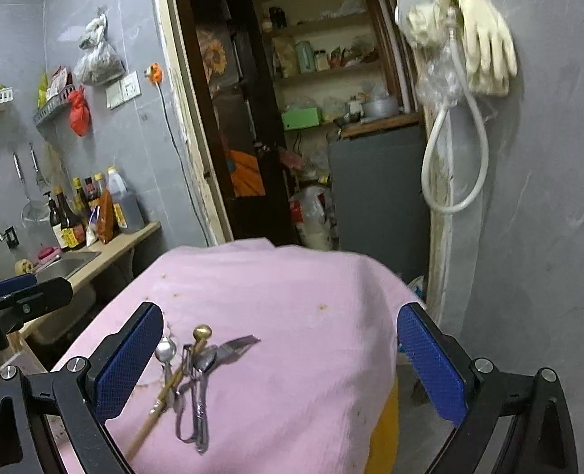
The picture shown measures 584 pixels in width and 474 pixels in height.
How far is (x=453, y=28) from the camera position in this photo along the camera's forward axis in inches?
14.05

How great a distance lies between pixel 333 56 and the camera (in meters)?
1.648

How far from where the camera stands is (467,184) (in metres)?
0.632

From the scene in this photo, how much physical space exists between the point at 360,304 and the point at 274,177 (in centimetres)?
132.2

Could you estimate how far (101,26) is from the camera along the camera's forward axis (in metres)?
0.574

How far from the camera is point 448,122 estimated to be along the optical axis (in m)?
0.577

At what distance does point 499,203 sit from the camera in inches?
20.49

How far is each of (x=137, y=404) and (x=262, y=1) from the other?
2.357m

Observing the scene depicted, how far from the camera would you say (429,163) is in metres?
0.532

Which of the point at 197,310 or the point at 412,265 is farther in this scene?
the point at 412,265

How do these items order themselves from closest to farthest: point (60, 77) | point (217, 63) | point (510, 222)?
point (510, 222) < point (60, 77) < point (217, 63)

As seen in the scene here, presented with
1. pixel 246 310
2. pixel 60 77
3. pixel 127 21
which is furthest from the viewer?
pixel 60 77

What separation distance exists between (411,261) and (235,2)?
1744 millimetres

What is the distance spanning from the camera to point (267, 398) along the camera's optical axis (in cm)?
27.1

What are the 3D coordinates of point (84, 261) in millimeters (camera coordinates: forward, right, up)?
(755, -706, -94)

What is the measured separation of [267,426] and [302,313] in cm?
18.2

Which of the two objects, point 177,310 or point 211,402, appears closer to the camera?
point 211,402

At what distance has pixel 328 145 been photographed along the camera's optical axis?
3.426 feet

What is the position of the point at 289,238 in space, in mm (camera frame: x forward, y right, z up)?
(1771, -17, -12)

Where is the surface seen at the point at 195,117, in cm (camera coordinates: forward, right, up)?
(77.7, -30.1, 37.2)

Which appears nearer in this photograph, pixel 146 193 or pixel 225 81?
pixel 146 193

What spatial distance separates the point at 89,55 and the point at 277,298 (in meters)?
0.997

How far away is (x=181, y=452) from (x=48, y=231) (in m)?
1.162
